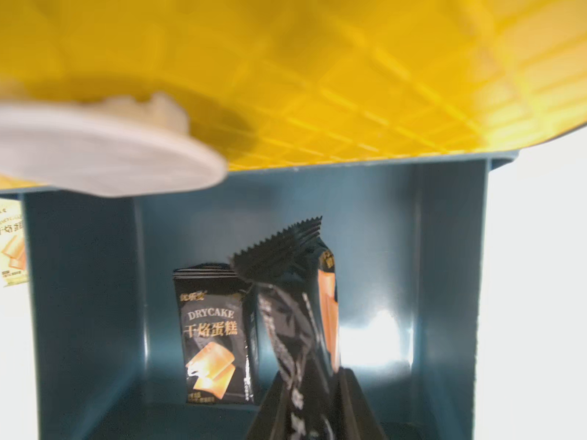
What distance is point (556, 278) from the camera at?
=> approx. 193 millimeters
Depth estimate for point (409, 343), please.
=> approx. 194 millimeters
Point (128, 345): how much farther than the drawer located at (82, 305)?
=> approx. 39 millimeters
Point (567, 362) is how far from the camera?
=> approx. 192 millimeters
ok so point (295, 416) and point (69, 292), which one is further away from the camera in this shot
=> point (69, 292)
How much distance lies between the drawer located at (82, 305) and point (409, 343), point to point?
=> approx. 236 millimeters
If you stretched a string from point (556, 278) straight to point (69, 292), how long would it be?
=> approx. 346 millimeters
